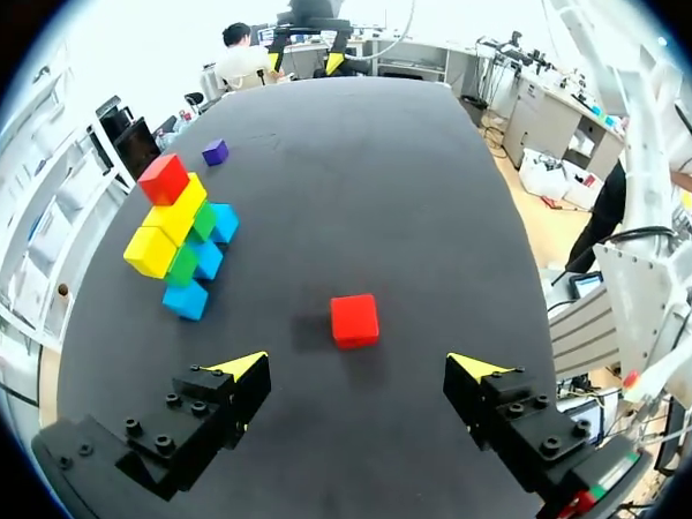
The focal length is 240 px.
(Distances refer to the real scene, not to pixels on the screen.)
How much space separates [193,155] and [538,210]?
1.841 meters

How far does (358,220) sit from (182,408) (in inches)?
8.80

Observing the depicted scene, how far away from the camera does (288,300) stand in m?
0.205

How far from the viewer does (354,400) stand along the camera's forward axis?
6.18 inches

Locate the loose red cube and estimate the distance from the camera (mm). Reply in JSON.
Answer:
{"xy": [355, 318], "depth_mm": 163}

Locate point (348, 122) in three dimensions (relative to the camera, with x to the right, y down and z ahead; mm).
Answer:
(3, -237, 374)

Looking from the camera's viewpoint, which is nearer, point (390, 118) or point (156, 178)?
point (156, 178)

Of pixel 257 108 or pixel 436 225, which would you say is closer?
pixel 436 225

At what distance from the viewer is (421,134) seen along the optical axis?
1.129ft

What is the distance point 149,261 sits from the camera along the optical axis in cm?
13.8

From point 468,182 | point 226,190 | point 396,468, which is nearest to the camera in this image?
point 396,468

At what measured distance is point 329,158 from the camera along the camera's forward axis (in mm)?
314

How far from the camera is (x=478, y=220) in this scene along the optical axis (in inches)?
9.46

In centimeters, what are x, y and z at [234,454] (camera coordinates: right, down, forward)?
(-9.2, 15.4, 13.1)

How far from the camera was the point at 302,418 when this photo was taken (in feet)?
0.495

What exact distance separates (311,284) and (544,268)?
4.602 feet

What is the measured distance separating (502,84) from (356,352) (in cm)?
260.9

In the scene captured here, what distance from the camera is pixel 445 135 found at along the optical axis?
1.127 feet
